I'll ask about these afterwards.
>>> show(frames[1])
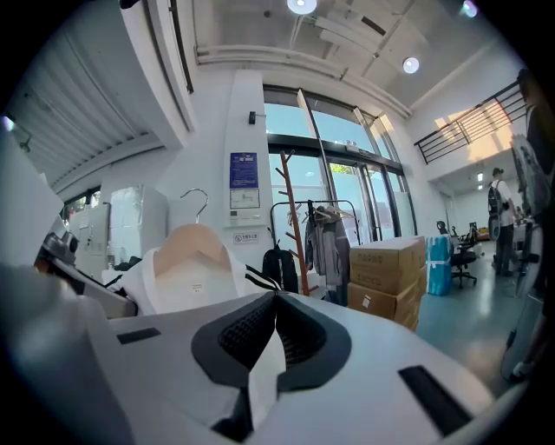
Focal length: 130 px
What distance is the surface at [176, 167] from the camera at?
approximately 46.3 in
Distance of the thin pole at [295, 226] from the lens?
approximately 29.8 in
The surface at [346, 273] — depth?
approximately 45.0 in
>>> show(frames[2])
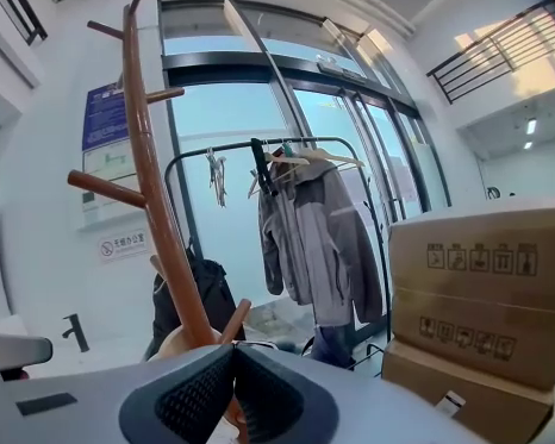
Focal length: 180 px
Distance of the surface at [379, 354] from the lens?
approximately 45.2 in
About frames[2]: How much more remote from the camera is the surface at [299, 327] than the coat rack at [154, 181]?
approximately 43.8 in
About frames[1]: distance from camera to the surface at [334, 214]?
approximately 49.9 in
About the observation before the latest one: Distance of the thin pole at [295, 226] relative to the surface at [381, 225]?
approximately 87.6 in
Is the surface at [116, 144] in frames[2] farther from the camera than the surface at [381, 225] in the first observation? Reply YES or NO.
NO
